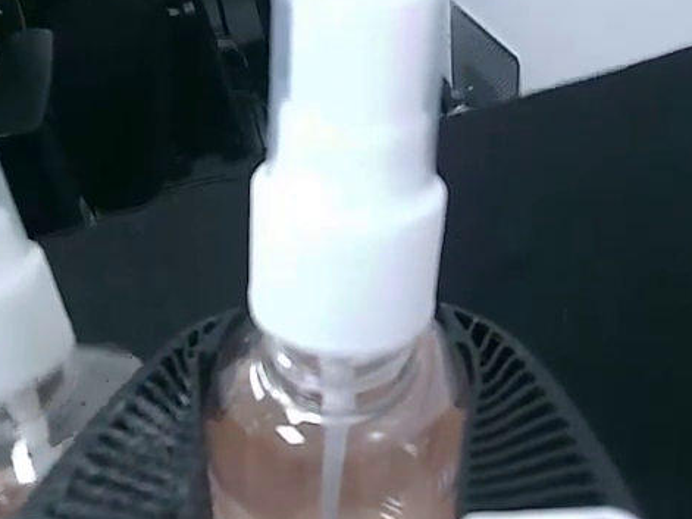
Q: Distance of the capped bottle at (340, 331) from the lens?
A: Relative to the camera, the capped bottle at (340, 331) sits at a depth of 98 mm.
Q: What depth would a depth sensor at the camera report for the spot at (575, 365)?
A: The spot at (575, 365) is at a depth of 235 mm.
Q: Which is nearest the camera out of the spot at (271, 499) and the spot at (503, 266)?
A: Between the spot at (271, 499) and the spot at (503, 266), the one more in the foreground is the spot at (271, 499).
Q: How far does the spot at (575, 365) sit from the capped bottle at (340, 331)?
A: Straight-line distance, the capped bottle at (340, 331) to the spot at (575, 365): 162 mm.
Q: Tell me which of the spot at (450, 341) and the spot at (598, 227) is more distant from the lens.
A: Between the spot at (450, 341) and the spot at (598, 227), the object deeper in the scene is the spot at (598, 227).
